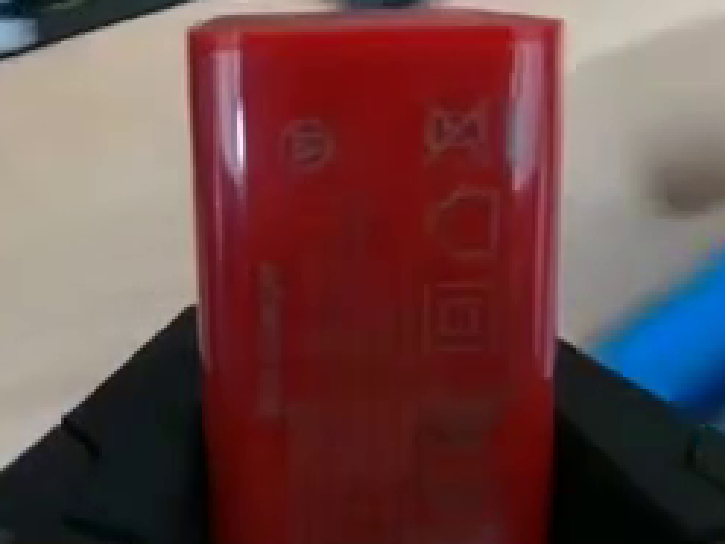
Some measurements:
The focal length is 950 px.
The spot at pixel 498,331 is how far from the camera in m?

The spot at pixel 498,331 has a depth from the camera of 0.070 metres.

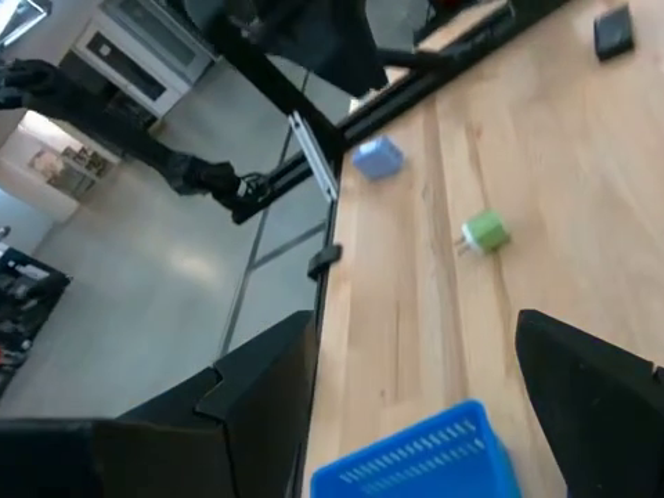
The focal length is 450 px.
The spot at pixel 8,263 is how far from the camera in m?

The spot at pixel 8,263 has a depth from the camera of 4.453 metres.

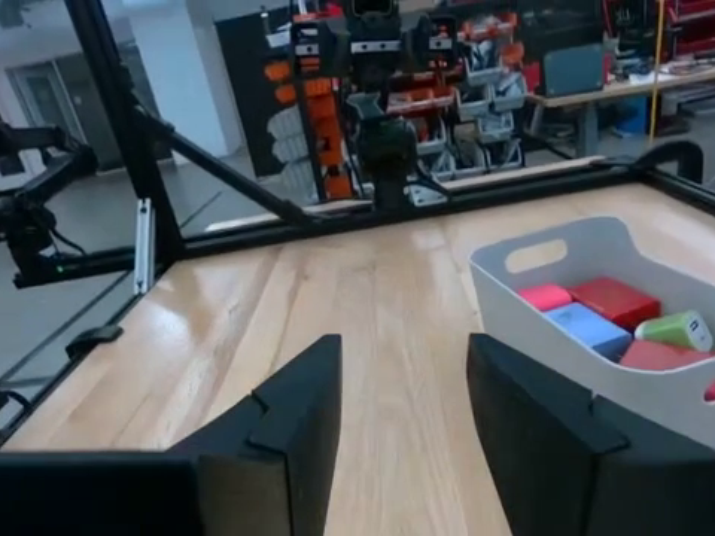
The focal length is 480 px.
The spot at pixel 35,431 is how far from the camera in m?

The spot at pixel 35,431 has a depth from the camera of 0.418 metres.

